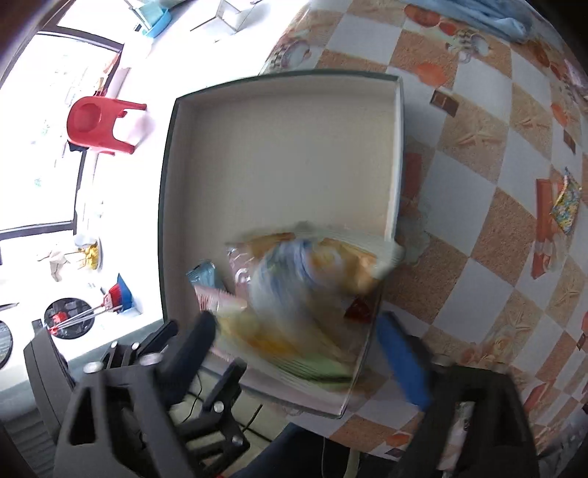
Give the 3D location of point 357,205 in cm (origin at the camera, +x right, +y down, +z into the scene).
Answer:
(4.3, -3.1, 15.2)

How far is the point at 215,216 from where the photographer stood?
0.640 ft

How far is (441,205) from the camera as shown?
0.151m

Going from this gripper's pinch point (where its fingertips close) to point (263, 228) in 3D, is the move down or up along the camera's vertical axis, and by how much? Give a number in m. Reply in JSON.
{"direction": "up", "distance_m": 0.054}

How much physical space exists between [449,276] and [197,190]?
239 millimetres

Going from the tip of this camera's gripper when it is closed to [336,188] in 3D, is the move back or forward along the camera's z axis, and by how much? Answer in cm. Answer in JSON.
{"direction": "forward", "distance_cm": 2.6}

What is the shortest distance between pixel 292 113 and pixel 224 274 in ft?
0.497

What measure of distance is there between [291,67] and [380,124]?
11.5 cm

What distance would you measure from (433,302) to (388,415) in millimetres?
145

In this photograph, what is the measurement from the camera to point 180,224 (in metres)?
0.209

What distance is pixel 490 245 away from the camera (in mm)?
139

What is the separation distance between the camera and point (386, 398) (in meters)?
0.188

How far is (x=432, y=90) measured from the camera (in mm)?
133

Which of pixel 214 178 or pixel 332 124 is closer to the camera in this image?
pixel 332 124

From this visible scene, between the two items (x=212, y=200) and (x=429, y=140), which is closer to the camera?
(x=429, y=140)

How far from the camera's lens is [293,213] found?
17.0cm

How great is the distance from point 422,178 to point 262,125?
5.33 inches

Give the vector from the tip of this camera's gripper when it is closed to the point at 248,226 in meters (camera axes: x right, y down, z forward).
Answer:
(-0.040, -0.056, 0.056)

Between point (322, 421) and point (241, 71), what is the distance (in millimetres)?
409

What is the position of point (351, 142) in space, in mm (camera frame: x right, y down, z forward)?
(40, -76, 145)

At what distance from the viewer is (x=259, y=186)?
175 mm

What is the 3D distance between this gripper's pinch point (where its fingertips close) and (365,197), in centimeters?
8.9

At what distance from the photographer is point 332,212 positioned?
15.9 cm

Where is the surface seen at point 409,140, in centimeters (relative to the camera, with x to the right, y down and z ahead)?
(9.2, -8.9, 15.1)
